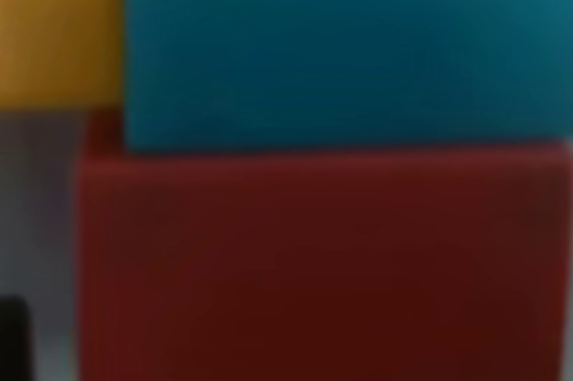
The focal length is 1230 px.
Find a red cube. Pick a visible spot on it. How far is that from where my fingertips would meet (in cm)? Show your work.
Where the fingertips would meet: pixel (297, 343), depth: about 12.0 cm
Red cube: pixel (318, 327), depth: about 10.2 cm
Forward = object depth - fingertip depth = 10.2 - 12.0 = -1.8 cm
Right of the fingertips: about 0.1 cm
Down from the fingertips: about -0.6 cm
Total distance = sqrt(forward^2 + right^2 + down^2) = sqrt((-1.8)^2 + 0.1^2 + (-0.6)^2) = 1.9 cm
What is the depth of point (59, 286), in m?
0.135
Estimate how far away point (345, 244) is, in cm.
10.1
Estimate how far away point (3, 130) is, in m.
0.131
